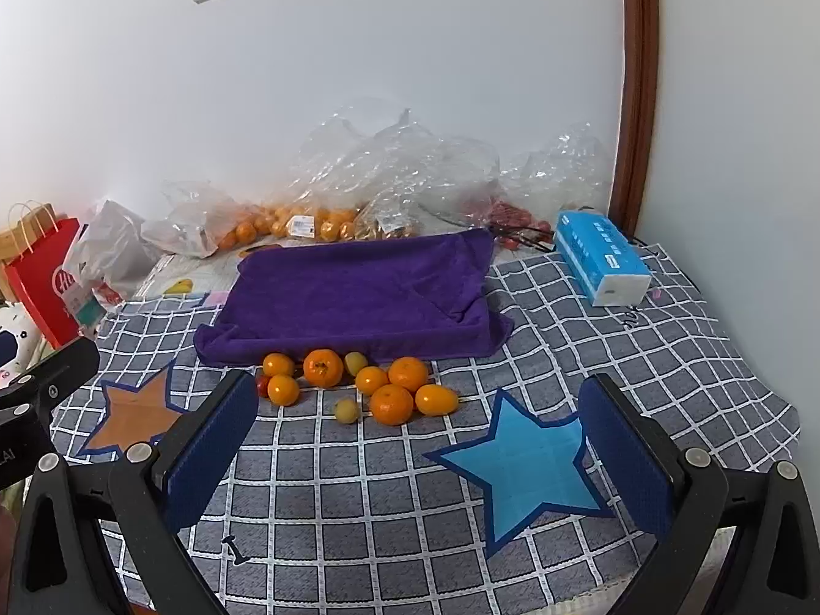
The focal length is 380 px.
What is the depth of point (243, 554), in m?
0.221
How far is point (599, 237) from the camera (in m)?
0.486
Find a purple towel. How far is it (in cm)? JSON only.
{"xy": [392, 298], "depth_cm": 50.3}
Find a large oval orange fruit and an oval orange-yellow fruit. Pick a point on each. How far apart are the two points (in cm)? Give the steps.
Large oval orange fruit: at (321, 367), depth ≈ 36.7 cm
Oval orange-yellow fruit: at (433, 400), depth ≈ 34.5 cm
Offset across the image ≈ 11.7 cm
Depth offset = 36.7 - 34.5 = 2.2 cm
Total distance = √(offset across the image² + depth offset²) = √(11.7² + 2.2²) = 11.9 cm
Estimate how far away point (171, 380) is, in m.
0.376
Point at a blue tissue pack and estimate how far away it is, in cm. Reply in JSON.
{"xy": [610, 272], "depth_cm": 42.9}
